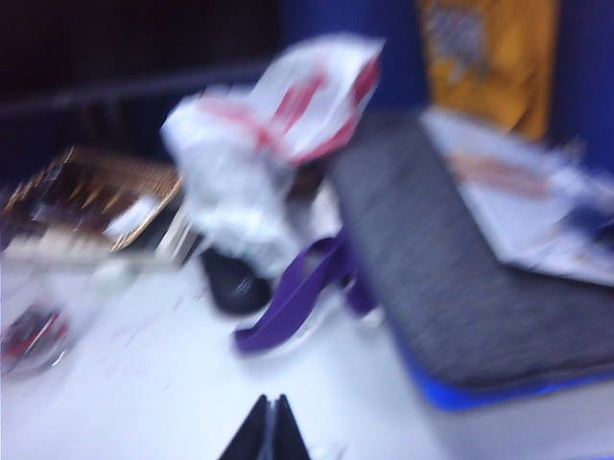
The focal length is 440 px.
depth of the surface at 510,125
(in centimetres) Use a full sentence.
The surface at 510,125 appears at a camera distance of 60.6 centimetres.
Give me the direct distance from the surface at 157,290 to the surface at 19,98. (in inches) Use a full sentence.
The surface at 19,98 lies at a distance from the surface at 157,290 of about 13.4 inches.
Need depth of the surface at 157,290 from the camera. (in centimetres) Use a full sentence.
From where the picture was taken, the surface at 157,290 is about 49.6 centimetres away.
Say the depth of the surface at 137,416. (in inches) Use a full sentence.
The surface at 137,416 appears at a camera distance of 13.9 inches.
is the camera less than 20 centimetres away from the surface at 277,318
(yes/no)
No
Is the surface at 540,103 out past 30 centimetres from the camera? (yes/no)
Yes
